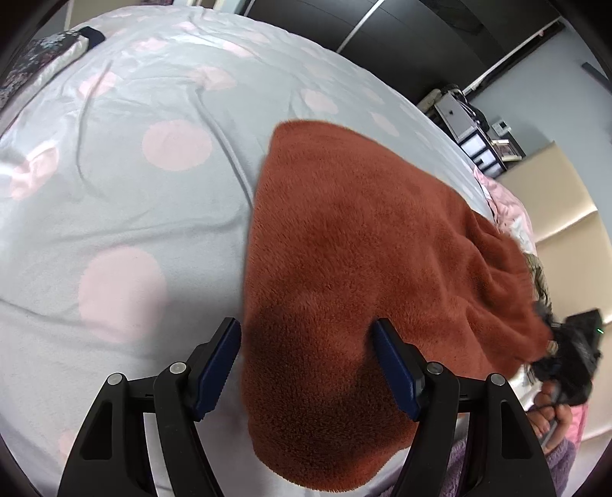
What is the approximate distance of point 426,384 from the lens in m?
0.07

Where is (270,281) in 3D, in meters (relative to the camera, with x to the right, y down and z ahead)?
(-0.020, 0.012, 0.130)

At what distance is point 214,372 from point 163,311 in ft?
0.29

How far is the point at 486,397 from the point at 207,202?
0.717 ft

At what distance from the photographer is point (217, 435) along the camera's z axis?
0.12m

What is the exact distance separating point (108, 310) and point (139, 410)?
10.5 cm

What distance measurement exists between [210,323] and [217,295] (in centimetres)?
2.2

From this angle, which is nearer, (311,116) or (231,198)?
(231,198)

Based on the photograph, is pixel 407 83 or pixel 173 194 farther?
pixel 407 83

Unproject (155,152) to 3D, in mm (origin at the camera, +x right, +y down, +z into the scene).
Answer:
(-144, -103, 174)

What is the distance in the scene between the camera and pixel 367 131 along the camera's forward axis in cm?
37.8

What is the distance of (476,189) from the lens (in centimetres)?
65.5

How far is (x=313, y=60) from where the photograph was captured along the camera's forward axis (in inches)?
17.87

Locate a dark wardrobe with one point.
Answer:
[402, 34]

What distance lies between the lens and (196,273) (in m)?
0.16

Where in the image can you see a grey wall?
(542, 95)

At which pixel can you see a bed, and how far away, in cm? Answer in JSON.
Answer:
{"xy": [114, 183], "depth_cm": 14.7}

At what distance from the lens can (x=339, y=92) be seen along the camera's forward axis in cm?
41.5

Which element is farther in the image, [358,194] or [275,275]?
[358,194]

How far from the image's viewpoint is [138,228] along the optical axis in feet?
0.48
